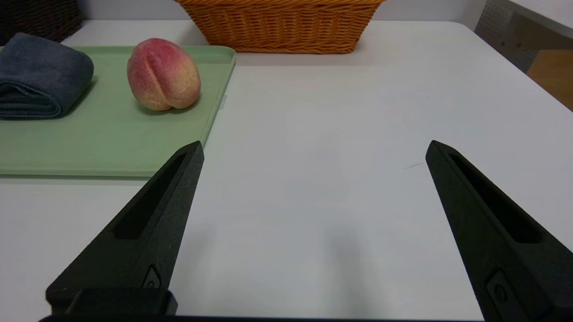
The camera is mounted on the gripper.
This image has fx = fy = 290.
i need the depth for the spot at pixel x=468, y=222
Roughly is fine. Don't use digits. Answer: Nine centimetres.
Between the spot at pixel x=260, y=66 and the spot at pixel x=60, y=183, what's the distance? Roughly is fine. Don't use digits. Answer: Twenty-eight centimetres.
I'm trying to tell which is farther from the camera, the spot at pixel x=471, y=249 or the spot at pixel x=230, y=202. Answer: The spot at pixel x=230, y=202.
